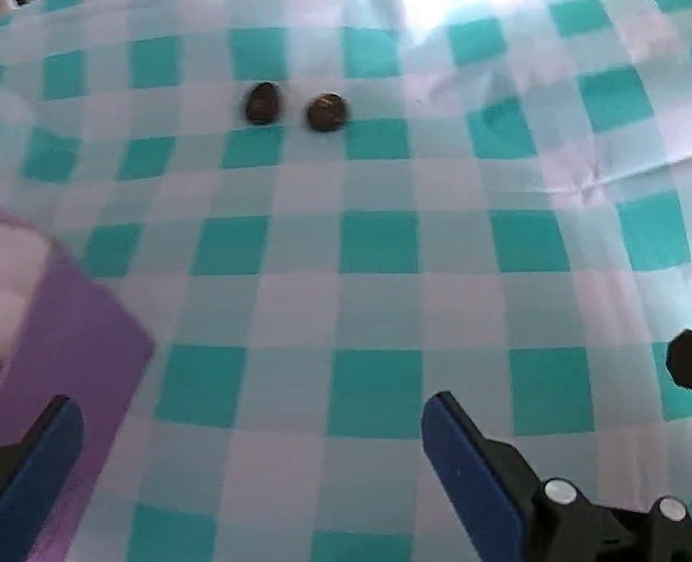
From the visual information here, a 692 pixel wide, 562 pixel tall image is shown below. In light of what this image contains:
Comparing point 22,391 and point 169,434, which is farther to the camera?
point 169,434

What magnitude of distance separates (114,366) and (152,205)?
0.171 metres

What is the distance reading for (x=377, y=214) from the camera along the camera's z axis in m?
0.337

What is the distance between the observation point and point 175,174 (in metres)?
0.384

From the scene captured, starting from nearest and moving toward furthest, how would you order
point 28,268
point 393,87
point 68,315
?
point 68,315 → point 28,268 → point 393,87

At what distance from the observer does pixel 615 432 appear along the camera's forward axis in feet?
0.771

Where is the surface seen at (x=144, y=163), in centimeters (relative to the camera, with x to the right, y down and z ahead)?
(-19.2, -11.6, 39.9)

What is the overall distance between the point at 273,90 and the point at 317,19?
0.091 metres

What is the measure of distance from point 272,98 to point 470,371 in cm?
29.1

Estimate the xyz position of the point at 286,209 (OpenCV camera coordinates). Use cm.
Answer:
(-4.6, -5.5, 34.8)

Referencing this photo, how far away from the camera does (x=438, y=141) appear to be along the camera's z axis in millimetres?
373

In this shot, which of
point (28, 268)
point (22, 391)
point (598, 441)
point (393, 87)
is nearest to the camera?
point (22, 391)

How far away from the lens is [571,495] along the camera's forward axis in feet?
0.240

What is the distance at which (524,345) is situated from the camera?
0.272m

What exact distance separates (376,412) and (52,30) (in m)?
0.499

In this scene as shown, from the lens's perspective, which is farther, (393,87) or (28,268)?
(393,87)

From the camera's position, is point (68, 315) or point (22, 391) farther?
point (68, 315)

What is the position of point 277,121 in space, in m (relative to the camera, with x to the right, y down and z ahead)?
(-0.061, -0.150, 0.405)

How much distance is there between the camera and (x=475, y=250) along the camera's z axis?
1.025 feet

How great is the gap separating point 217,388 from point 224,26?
34.2 cm

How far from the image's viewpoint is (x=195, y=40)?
390 mm

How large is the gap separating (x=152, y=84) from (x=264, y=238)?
0.227 m

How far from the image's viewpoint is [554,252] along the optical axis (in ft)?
1.001
